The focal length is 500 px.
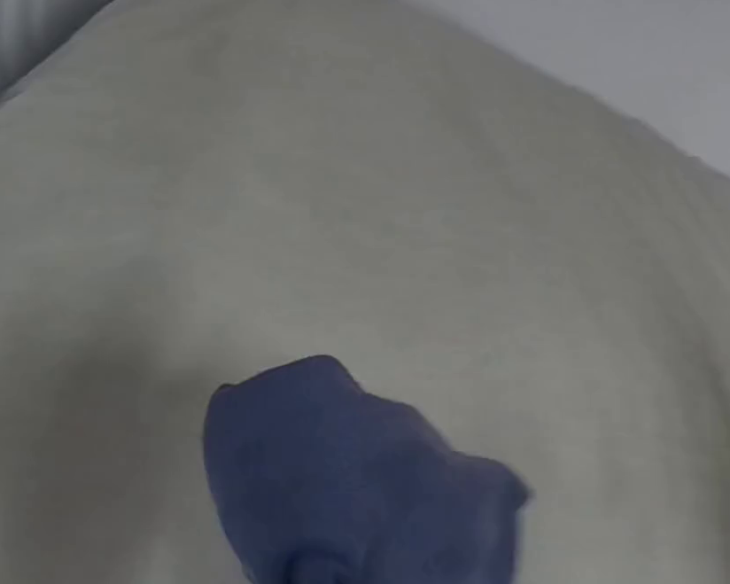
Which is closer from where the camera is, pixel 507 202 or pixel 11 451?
pixel 11 451

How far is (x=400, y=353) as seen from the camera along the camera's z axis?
12.35 inches

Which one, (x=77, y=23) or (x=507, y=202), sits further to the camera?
(x=77, y=23)

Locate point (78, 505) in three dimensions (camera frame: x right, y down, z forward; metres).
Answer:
(-0.131, 0.094, 0.190)

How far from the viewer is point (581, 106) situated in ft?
2.844

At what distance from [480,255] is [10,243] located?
343 mm

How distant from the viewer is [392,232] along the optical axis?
384 mm

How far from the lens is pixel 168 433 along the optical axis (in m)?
0.229

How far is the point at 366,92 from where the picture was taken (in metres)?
0.525

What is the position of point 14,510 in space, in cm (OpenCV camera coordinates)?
(-15.9, 9.4, 17.6)

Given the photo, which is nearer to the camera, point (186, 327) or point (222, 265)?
point (186, 327)

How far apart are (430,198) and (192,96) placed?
228 mm

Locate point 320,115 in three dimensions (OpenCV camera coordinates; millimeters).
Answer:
(-39, -167, 458)

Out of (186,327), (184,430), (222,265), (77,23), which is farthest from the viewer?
(77,23)

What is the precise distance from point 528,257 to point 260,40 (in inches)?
15.02

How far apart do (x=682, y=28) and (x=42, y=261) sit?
126.8cm

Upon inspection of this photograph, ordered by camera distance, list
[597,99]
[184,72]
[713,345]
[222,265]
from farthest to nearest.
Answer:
[597,99]
[713,345]
[184,72]
[222,265]

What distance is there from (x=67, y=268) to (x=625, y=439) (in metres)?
0.404

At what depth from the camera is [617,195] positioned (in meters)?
0.616

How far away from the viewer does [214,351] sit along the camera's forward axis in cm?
26.7

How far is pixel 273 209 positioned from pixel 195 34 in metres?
0.302

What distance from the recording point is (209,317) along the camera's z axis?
0.280 meters

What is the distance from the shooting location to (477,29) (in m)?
0.992
